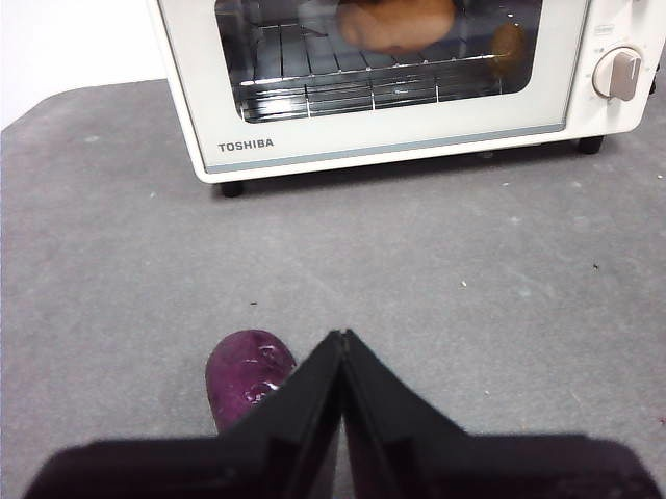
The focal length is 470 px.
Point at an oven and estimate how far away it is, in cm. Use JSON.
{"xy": [577, 85], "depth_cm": 35.7}
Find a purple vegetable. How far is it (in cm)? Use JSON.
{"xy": [251, 363], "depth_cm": 21.0}
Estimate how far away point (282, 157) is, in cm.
38.0
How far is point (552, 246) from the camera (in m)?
0.321
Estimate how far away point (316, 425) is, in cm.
8.6
